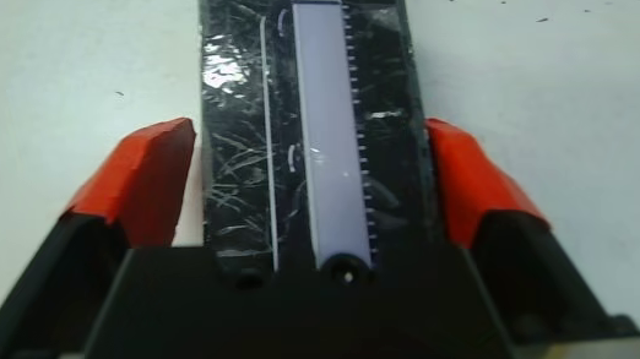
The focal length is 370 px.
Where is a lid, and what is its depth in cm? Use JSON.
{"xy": [309, 125], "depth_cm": 10.0}
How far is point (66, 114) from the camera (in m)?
0.153
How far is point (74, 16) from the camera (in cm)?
16.9
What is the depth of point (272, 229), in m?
0.094
